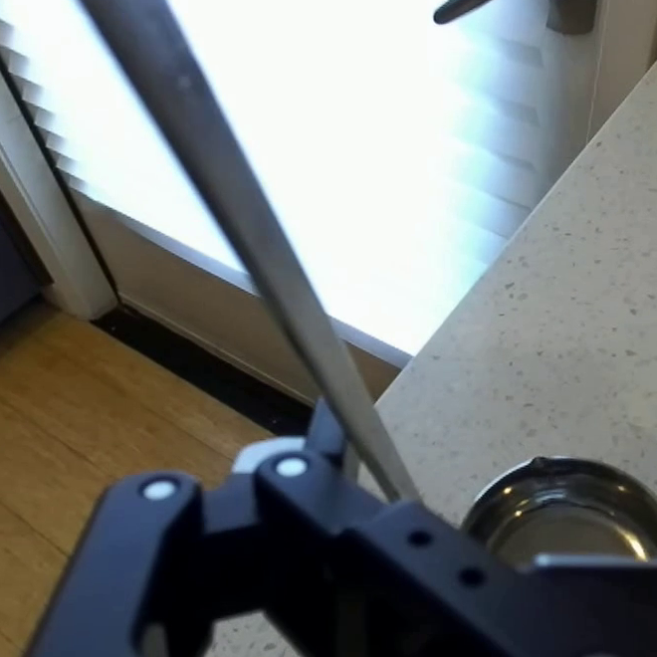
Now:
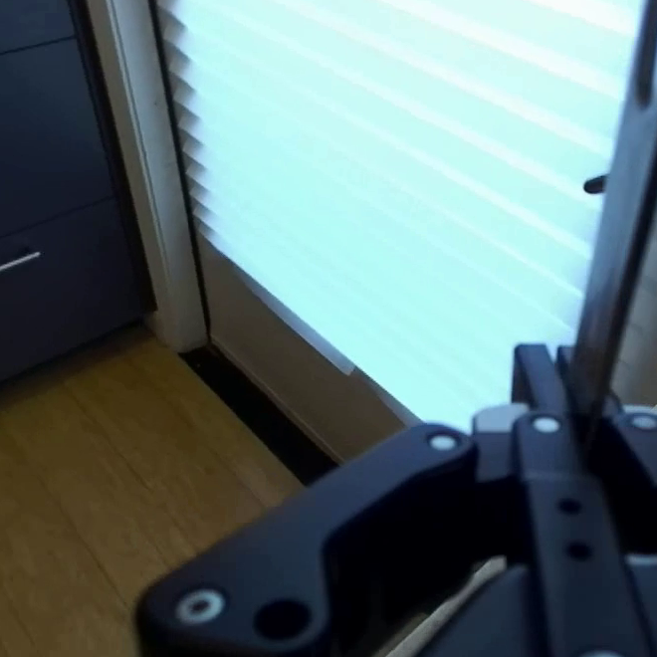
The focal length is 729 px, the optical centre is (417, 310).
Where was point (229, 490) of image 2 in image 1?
[177, 443]
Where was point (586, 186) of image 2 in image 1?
[437, 16]
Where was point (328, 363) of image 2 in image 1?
[243, 292]
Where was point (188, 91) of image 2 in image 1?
[6, 28]
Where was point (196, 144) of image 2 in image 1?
[35, 88]
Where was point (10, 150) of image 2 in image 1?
out of view
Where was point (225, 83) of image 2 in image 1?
[40, 9]
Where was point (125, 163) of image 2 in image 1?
out of view
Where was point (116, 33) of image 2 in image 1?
out of view
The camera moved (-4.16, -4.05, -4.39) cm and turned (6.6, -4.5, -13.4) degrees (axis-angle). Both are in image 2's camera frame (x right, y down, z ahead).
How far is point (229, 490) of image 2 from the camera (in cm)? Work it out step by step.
Match in image 1: (177, 443)
Lens distortion: small
Corrected for the turn = (177, 443) rotated by (-6.6, 4.5, 13.4) degrees = (200, 474)
Shift in x = 200 - 229 = -29 px
Pixels from centre = 200 - 417 = -217 px
Depth = (focal length · move right - pixels from centre · move ahead) / shift = (729 · (-4.16) - (-217) · (-4.39)) / (-29) = (-3032.64 - 952.63) / (-29) = -3985.27 / (-29) = 137.4 cm
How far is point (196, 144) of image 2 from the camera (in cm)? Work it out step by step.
Match in image 1: (35, 88)
Lens distortion: small
Corrected for the turn = (35, 88) rotated by (-6.6, 4.5, 13.4) degrees = (163, 112)
Shift in x = 163 - 196 = -33 px
Pixels from centre = 163 - 417 = -254 px
Depth = (focal length · move right - pixels from centre · move ahead) / shift = (729 · (-4.16) - (-254) · (-4.39)) / (-33) = (-3032.64 - 1115.06) / (-33) = -4147.7 / (-33) = 125.7 cm
